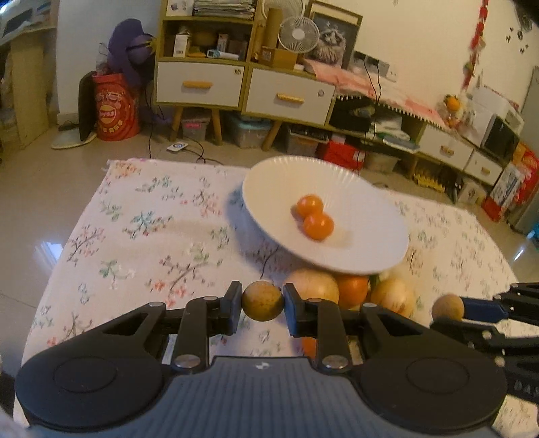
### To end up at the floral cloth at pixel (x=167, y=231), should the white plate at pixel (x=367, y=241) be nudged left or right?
left

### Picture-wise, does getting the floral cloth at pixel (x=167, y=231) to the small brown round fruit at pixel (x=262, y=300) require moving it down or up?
down

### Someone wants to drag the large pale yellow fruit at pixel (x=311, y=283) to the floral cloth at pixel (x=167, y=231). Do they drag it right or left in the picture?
left

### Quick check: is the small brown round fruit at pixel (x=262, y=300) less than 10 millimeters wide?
no

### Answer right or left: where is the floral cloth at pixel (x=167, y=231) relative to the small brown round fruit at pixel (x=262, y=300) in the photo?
left

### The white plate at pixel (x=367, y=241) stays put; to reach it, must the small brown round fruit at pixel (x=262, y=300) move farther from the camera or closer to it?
farther

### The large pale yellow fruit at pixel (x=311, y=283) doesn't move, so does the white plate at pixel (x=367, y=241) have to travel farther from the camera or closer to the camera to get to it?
closer

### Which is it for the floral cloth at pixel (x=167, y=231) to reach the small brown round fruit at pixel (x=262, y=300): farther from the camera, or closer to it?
closer

